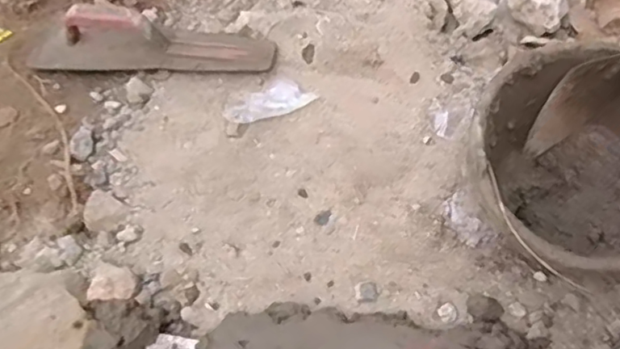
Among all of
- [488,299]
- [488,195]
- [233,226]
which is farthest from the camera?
[233,226]

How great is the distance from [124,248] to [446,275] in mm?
367

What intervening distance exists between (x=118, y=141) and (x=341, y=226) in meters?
0.300

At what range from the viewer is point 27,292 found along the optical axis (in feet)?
2.228

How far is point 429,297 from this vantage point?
0.624 metres

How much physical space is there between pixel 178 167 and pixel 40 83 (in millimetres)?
205

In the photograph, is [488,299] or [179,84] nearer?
[488,299]

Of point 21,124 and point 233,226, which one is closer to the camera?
point 233,226

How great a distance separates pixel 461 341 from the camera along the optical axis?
576mm

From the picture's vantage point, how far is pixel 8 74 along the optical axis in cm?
81.4

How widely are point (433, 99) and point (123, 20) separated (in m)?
0.391

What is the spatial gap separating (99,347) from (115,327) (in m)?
0.024

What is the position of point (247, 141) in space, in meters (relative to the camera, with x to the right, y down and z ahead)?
(-0.071, -0.038, 0.747)

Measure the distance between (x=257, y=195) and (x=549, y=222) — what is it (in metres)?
0.343

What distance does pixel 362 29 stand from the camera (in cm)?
80.5

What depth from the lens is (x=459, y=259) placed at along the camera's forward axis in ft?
2.075

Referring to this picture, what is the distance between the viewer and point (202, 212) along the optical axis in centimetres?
71.4

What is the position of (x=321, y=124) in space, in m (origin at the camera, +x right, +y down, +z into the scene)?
(0.019, -0.061, 0.743)

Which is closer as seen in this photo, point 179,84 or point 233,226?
point 233,226

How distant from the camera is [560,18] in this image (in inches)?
31.63

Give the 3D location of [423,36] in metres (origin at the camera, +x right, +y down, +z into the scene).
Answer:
(0.157, -0.186, 0.795)

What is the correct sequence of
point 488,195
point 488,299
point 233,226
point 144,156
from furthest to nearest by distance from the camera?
point 144,156
point 233,226
point 488,299
point 488,195

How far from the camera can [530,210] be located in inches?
24.53
